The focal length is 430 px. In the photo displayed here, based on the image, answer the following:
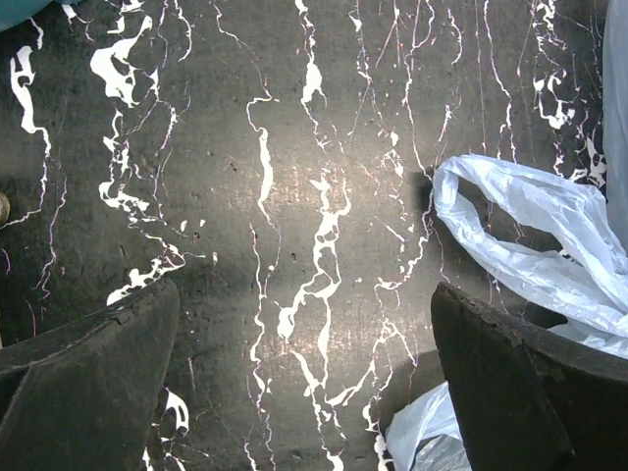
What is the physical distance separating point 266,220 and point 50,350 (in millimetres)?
202

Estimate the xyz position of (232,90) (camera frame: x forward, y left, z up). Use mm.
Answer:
(277, 54, 95)

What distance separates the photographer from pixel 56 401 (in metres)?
0.08

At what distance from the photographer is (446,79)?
1.004 feet

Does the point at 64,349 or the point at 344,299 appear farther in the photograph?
the point at 344,299

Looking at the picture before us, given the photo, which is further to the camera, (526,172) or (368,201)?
(368,201)

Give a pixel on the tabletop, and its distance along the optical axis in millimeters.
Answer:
(294, 196), 285 millimeters

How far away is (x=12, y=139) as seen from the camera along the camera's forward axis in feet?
0.83

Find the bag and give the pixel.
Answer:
(541, 246)

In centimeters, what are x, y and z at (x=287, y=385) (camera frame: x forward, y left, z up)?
(28.4, 1.7, -10.1)

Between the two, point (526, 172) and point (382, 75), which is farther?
point (382, 75)

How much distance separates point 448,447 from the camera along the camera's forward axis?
0.30 m

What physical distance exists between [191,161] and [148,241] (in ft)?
0.19

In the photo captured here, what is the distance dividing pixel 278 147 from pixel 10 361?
22.4 cm

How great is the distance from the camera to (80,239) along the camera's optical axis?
0.26 m

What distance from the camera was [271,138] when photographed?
28.2 cm

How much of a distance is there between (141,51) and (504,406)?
0.909 ft

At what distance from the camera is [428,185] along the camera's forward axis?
0.30 metres

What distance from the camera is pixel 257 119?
0.28m
